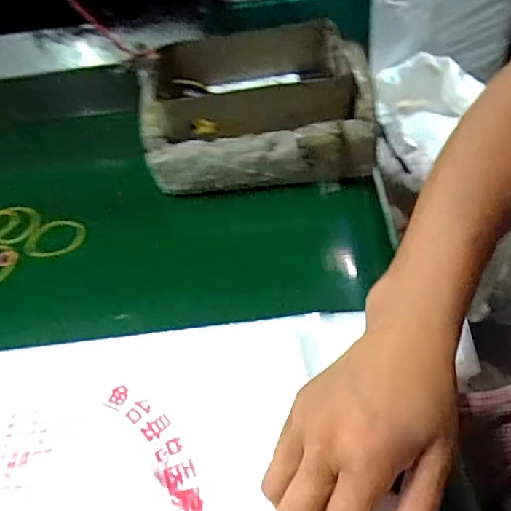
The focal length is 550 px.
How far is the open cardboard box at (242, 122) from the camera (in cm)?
50.7
